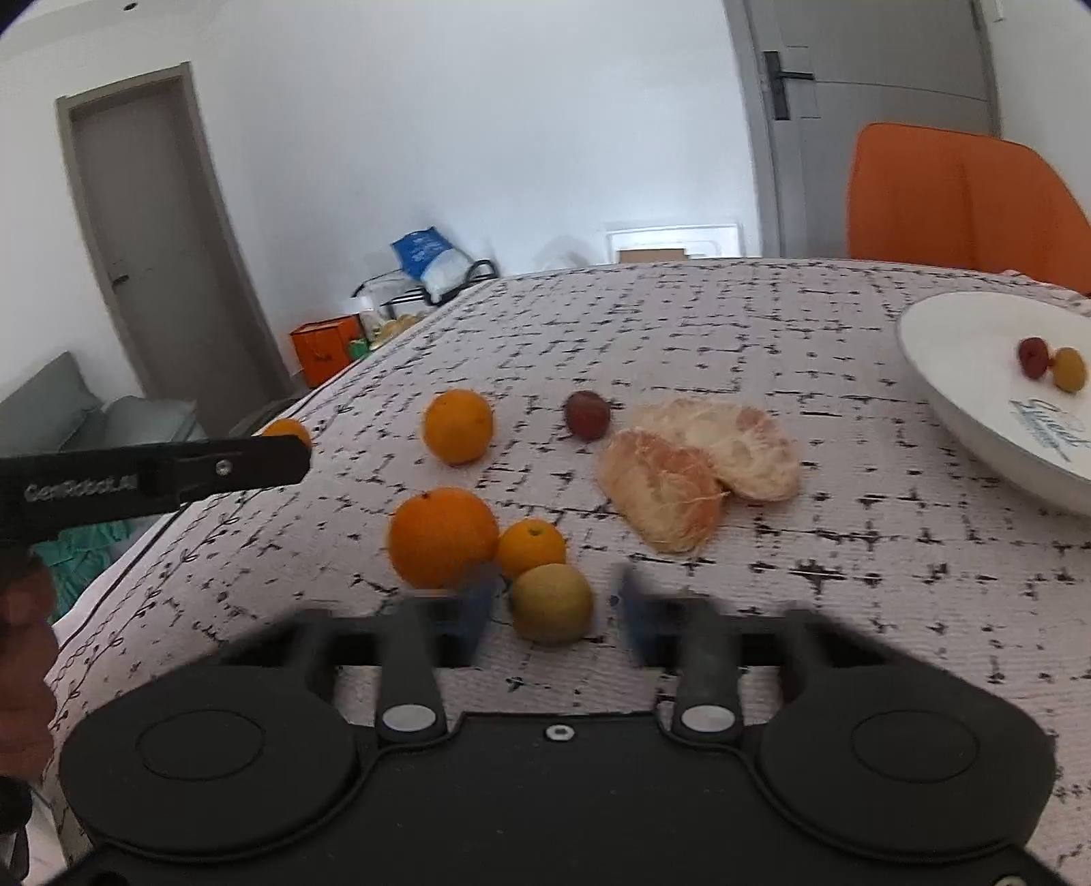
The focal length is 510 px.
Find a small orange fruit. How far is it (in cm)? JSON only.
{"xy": [441, 533], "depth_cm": 17.3}
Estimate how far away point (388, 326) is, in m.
1.987
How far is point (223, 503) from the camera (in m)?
0.278
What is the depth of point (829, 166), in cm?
123.7
